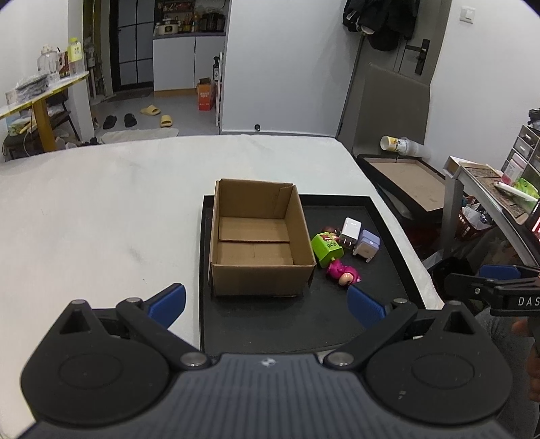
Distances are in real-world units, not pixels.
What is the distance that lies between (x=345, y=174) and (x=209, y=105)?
1.902 metres

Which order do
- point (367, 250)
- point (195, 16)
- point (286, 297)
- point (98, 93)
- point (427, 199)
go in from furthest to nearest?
point (98, 93), point (195, 16), point (427, 199), point (367, 250), point (286, 297)

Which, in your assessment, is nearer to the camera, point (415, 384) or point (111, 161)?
point (415, 384)

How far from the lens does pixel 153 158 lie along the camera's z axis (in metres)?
0.716

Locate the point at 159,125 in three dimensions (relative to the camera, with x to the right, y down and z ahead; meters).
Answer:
(-0.918, -0.868, 1.898)

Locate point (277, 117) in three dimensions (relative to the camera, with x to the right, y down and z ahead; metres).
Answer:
(0.083, -0.819, 1.770)

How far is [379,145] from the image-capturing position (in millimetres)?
985

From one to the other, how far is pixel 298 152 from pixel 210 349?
0.671 m

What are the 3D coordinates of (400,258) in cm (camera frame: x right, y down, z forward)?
(29.5, 7.0, 49.7)

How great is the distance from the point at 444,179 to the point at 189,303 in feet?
3.563

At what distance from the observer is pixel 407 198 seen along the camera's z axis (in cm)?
68.5

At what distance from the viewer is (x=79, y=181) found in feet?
1.978

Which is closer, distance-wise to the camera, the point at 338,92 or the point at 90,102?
the point at 338,92

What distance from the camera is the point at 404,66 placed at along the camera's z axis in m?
1.030

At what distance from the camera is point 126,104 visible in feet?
7.416

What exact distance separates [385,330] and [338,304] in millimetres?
387

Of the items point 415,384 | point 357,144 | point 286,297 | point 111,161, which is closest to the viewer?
point 415,384

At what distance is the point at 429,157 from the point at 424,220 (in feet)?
1.891

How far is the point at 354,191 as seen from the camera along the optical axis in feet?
2.278

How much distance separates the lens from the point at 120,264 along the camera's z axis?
43.0cm

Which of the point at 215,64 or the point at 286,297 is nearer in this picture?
the point at 286,297

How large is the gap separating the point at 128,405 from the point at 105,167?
0.816 meters

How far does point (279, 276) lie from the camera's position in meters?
0.372
